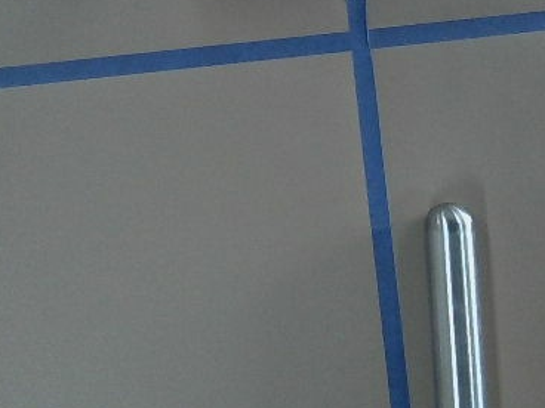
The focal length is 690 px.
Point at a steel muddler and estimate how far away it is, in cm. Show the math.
Pixel: (459, 355)
Edge pixels: (434, 346), (484, 343)
Size in the image = √((484 - 434)² + (346 - 343)²) = 50 px
Actual size ≈ 2.5 cm
Depth = focal length · actual size / size in the image = 690 · 2.5 / 50 = 34.5 cm
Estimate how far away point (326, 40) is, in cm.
33.5
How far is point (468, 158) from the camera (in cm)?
34.0
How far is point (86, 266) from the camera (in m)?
0.330
